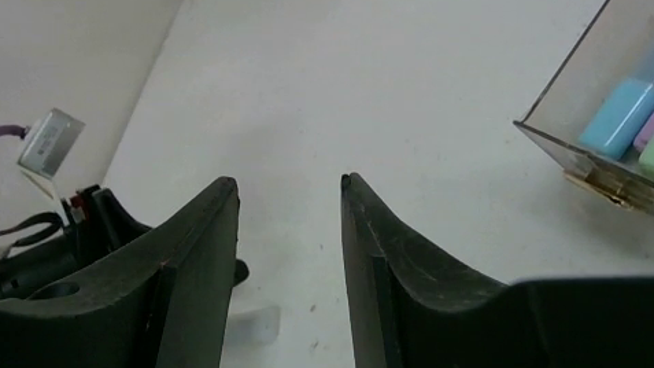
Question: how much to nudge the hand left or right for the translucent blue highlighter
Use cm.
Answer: Right 16.3 centimeters.

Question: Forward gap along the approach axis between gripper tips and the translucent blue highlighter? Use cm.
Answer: 9.1 centimeters.

